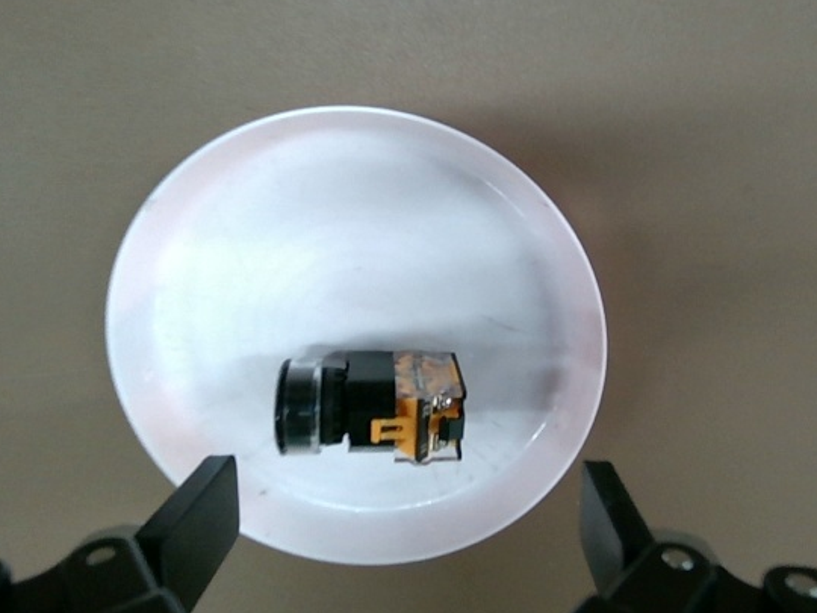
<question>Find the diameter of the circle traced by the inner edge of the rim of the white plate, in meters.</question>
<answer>0.178</answer>
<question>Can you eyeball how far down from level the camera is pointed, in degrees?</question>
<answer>69</answer>
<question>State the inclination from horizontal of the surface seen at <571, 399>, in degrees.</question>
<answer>51</answer>
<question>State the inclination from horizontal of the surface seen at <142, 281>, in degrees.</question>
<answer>54</answer>
